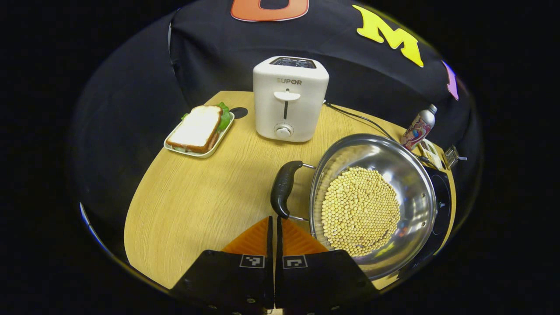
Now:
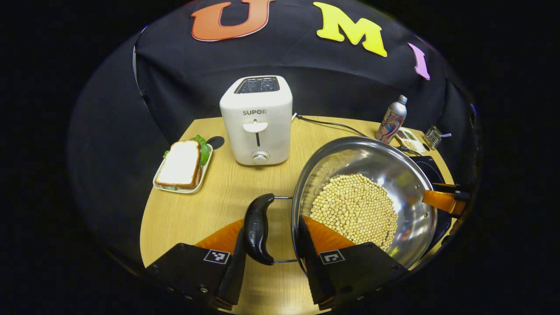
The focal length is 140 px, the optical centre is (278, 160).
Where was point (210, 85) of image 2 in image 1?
[242, 60]
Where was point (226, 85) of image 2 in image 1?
[259, 63]
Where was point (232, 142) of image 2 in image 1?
[257, 111]
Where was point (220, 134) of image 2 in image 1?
[245, 105]
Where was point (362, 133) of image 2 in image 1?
[388, 133]
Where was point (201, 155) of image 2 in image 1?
[222, 120]
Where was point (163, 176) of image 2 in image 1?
[176, 137]
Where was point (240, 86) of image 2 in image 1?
[275, 61]
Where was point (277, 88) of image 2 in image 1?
[314, 67]
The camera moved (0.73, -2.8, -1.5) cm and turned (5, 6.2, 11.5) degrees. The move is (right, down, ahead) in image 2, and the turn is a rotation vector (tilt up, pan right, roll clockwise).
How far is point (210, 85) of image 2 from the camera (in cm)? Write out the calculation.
Same point in image 1: (242, 60)
Lens distortion: too large to triangulate
Depth ≈ 41.9 cm
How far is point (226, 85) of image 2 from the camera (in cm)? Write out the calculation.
Same point in image 1: (259, 63)
Lens distortion: too large to triangulate
Depth ≈ 43.2 cm
